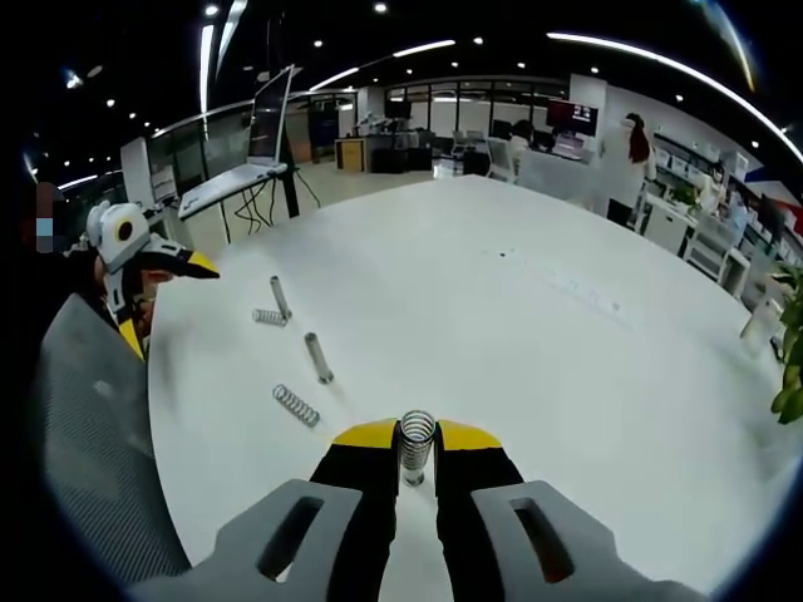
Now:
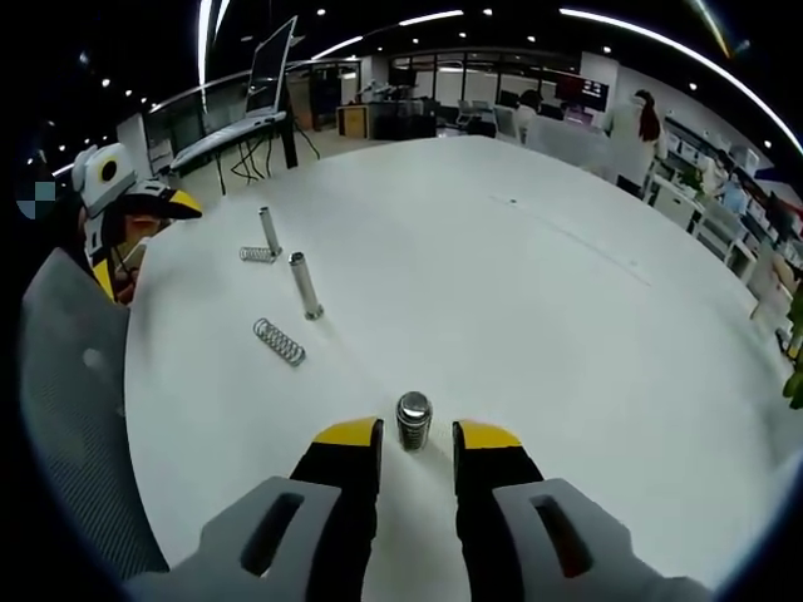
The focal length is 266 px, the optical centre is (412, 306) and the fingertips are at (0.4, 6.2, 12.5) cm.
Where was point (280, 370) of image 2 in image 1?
[298, 430]
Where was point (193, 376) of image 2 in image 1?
[219, 430]
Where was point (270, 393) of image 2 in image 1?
[291, 448]
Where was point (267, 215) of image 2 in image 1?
[278, 283]
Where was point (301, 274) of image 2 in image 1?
[314, 347]
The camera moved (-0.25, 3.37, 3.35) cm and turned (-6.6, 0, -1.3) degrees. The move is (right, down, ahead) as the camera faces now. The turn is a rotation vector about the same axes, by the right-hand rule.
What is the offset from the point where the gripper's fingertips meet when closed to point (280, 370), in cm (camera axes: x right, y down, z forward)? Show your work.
Same point in image 1: (298, 430)
Lens distortion: too large to triangulate
Depth by eye ≈ 17.4 cm
Right of the camera ≈ -9.7 cm
Down from the camera ≈ 4.7 cm
From the fingertips = (right, down, depth) - fingertips = (-9.7, 4.7, 17.4) - (0.4, 6.2, 12.5) = (-10.1, -1.5, 4.9) cm
Would closing now pinch that exact spot? no
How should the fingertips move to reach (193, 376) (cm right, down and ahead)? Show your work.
Same point in image 1: (219, 430)
Lens distortion: too large to triangulate
Depth by eye ≈ 16.0 cm
Right of the camera ≈ -18.2 cm
Down from the camera ≈ 5.9 cm
From the fingertips = (right, down, depth) - fingertips = (-18.2, 5.9, 16.0) - (0.4, 6.2, 12.5) = (-18.6, -0.3, 3.5) cm
Would closing now pinch that exact spot? no
